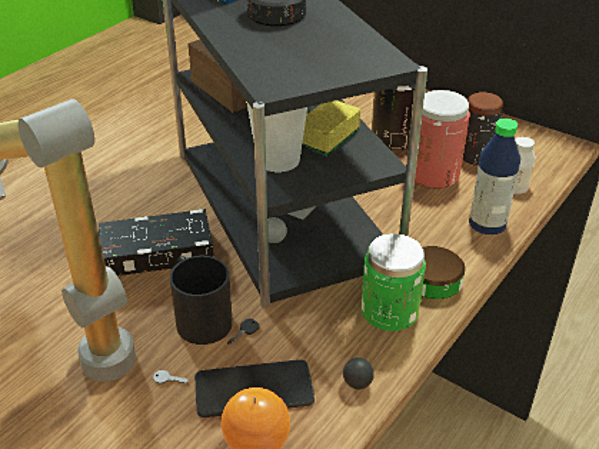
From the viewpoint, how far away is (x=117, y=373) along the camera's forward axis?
0.99m

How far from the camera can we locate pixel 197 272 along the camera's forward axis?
106.3 cm

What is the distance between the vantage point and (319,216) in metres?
1.24

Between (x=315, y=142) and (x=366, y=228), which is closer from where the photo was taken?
(x=315, y=142)

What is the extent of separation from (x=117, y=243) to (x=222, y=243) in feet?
0.54

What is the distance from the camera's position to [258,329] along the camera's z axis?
106.7 centimetres

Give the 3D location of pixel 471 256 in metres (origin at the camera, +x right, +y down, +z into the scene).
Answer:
(0.263, 0.049, 1.190)

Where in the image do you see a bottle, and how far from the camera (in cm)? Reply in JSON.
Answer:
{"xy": [496, 180], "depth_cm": 116.5}

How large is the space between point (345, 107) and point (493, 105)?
0.33 metres

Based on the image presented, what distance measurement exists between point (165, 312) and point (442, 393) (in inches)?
43.88

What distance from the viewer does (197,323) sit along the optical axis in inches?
40.13

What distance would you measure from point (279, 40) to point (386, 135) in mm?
418

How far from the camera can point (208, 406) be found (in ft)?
3.13

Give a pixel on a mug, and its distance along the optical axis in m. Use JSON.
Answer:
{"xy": [202, 311], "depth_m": 1.004}

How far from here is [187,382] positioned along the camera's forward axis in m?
0.99

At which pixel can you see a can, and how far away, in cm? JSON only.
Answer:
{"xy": [442, 273], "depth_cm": 110.8}

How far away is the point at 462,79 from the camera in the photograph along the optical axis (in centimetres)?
153.5

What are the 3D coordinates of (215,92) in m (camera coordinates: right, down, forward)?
(-0.134, -0.211, 1.209)

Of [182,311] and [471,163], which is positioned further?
[471,163]

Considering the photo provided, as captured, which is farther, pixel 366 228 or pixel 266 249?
pixel 366 228
